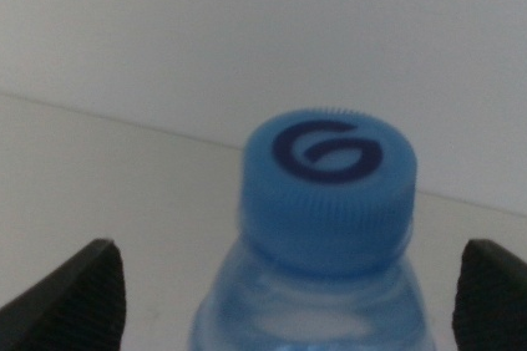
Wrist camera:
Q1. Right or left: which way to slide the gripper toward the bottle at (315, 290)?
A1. right

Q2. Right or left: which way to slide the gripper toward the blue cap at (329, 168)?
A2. right

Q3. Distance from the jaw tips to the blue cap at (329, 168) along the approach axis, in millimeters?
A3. approximately 208 millimeters

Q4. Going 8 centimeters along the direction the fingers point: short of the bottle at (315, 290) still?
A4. yes

